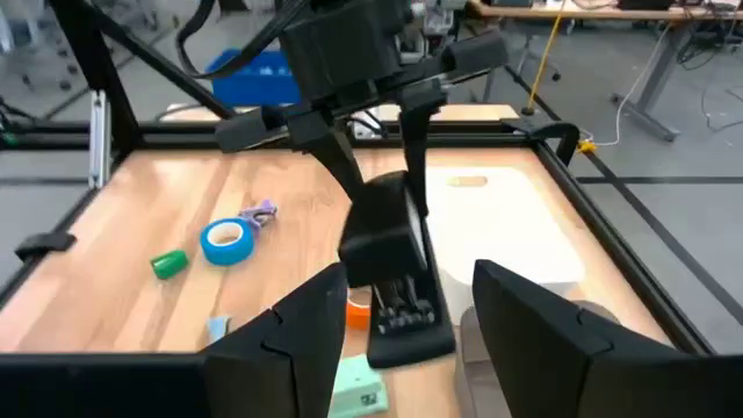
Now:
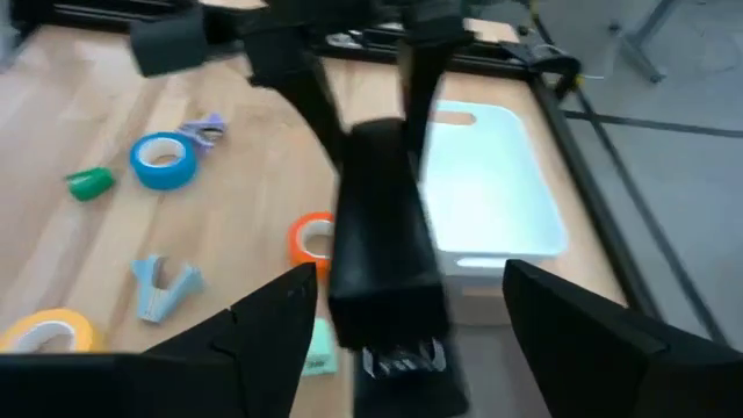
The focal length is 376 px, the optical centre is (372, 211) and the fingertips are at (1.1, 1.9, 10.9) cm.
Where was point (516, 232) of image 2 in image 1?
[534, 268]
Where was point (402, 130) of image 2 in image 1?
[405, 177]
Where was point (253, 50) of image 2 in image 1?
[293, 128]
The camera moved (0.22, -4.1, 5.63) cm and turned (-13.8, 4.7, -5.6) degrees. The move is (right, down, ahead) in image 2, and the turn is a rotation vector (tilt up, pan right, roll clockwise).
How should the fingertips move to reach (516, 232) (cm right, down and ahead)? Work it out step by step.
Match in image 1: (534, 268)
Lens distortion: small
With the camera's turn undone = (534, 268) rotated by (13.8, -4.7, 5.6) degrees = (495, 190)
Parallax in y = 190 - 232 = -42 px
Pixels from centre = 190 - 211 = -21 px
Depth = (focal length × move down - pixels from centre × move ahead) / parallax = (376 × (-4.1) - (-21) × 5.63) / (-42) = (-1541.6 - (-118.23)) / (-42) = -1423.37 / (-42) = 33.9 cm
Right of the camera = (x - centre x) × depth / focal length = (516 - 372) × 33.9 / 376 = 13.0 cm
Down from the camera = (y - centre y) × depth / focal length = (232 - 211) × 33.9 / 376 = 1.9 cm
From the fingertips = (right, down, depth) - fingertips = (13.0, 1.9, 33.9) - (1.1, 1.9, 10.9) = (11.9, 0.0, 23.0) cm
Between the fingers? no
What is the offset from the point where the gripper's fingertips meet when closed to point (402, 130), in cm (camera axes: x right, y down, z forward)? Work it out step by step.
Match in image 1: (405, 177)
Lens distortion: small
With the camera's turn undone = (405, 177) rotated by (13.8, -4.7, 5.6) degrees = (383, 84)
Parallax in y = 84 - 130 = -46 px
Pixels from centre = 84 - 211 = -127 px
Depth = (focal length × move down - pixels from centre × move ahead) / parallax = (376 × (-4.1) - (-127) × 5.63) / (-46) = (-1541.6 - (-715.01)) / (-46) = -826.59 / (-46) = 18.0 cm
Right of the camera = (x - centre x) × depth / focal length = (402 - 372) × 18.0 / 376 = 1.4 cm
Down from the camera = (y - centre y) × depth / focal length = (130 - 211) × 18.0 / 376 = -3.9 cm
From the fingertips = (right, down, depth) - fingertips = (1.4, -3.9, 18.0) - (1.1, 1.9, 10.9) = (0.3, -5.8, 7.1) cm
Between the fingers? no
